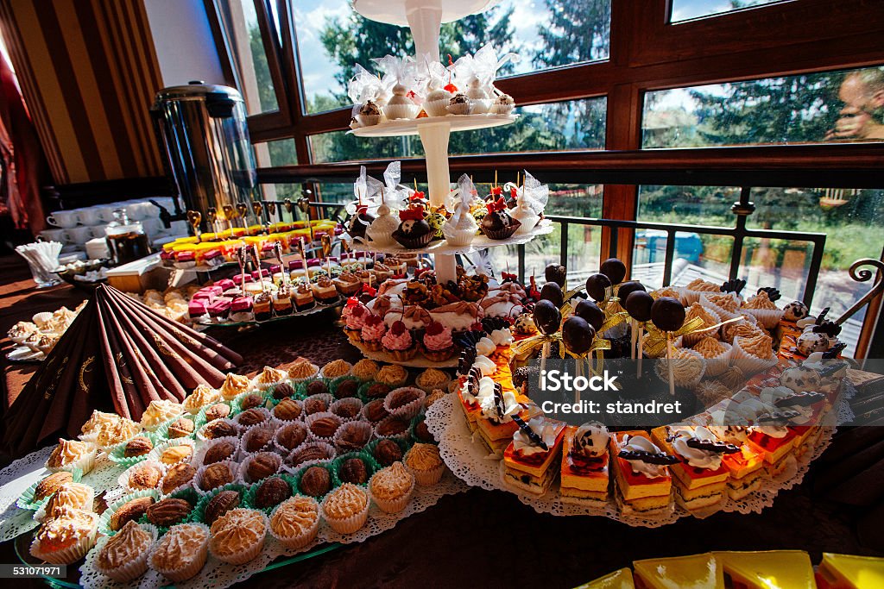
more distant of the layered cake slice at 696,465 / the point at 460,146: point at 460,146
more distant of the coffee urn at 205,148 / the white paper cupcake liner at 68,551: coffee urn
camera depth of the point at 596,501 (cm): 37.2
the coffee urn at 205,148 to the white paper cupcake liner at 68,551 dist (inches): 41.2
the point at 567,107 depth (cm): 104.2
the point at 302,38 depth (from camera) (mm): 1585
